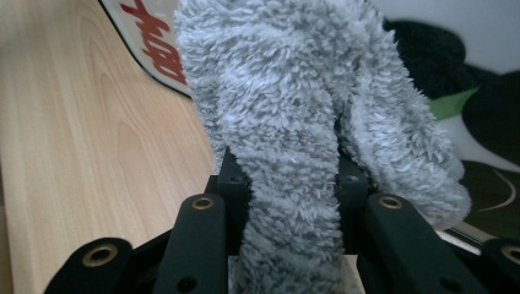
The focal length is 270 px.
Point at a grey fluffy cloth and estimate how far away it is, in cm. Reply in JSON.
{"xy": [297, 72], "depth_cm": 7.3}
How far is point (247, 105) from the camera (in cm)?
7.7
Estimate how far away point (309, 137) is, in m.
0.076
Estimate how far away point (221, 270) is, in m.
0.050
